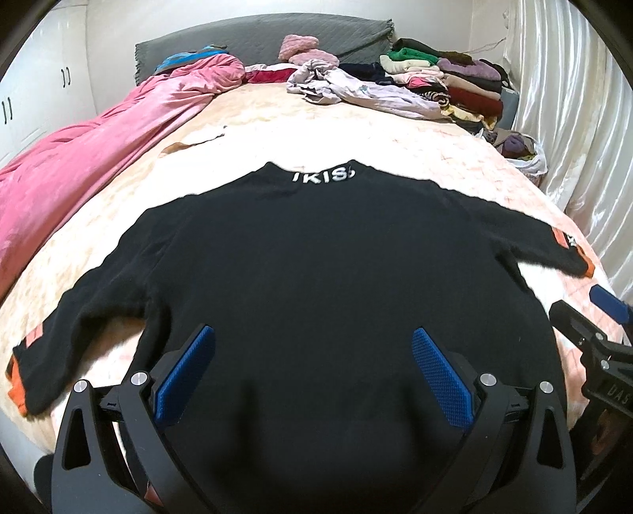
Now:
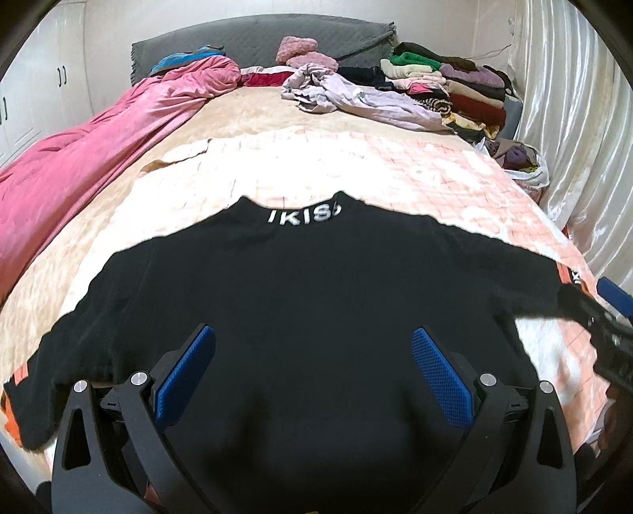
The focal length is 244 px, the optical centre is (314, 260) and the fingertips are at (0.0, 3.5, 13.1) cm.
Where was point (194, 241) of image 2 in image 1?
[228, 195]
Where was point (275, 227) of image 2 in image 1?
[299, 184]
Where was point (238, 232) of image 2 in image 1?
[267, 188]
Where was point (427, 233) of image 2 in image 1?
[430, 193]
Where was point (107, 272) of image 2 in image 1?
[140, 225]
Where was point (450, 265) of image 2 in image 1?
[452, 216]
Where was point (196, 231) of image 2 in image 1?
[230, 188]
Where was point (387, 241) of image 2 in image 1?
[396, 196]
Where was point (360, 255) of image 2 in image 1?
[374, 205]
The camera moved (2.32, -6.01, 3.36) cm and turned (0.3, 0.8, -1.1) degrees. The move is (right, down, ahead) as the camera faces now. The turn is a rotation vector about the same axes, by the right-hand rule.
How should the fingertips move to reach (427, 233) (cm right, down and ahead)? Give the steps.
Match in image 1: (430, 193)
Lens distortion: too large to triangulate
Estimated depth ≈ 28.2 cm
Right of the camera ≈ 14.1 cm
Down from the camera ≈ -3.4 cm
From the fingertips = (right, down, depth) - fingertips = (14.1, -3.4, 28.2) - (0.0, 3.5, 13.1) = (14.1, -6.9, 15.1) cm
Would the fingertips close on that exact spot? no
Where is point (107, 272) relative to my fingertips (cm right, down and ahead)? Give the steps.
Match in image 1: (140, 225)
Lens distortion: too large to triangulate
Estimated depth ≈ 20.2 cm
Right of the camera ≈ -23.5 cm
Down from the camera ≈ 1.3 cm
From the fingertips = (right, down, depth) - fingertips = (-23.5, 1.3, 20.2) - (0.0, 3.5, 13.1) = (-23.5, -2.2, 7.1) cm
Would the fingertips close on that exact spot? no
